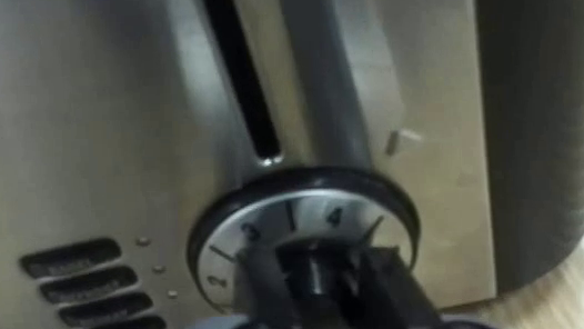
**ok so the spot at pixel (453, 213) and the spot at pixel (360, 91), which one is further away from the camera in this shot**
The spot at pixel (453, 213) is farther.

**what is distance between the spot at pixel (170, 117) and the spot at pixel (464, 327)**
approx 6.3 cm

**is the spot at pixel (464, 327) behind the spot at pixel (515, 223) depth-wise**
no

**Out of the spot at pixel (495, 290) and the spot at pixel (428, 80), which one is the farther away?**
That's the spot at pixel (495, 290).

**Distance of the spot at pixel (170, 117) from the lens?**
I'd estimate 15.1 cm.

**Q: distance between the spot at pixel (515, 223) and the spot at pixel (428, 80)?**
Somewhere around 5.2 cm.

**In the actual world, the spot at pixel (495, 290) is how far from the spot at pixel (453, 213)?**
Roughly 3.3 cm in a straight line.

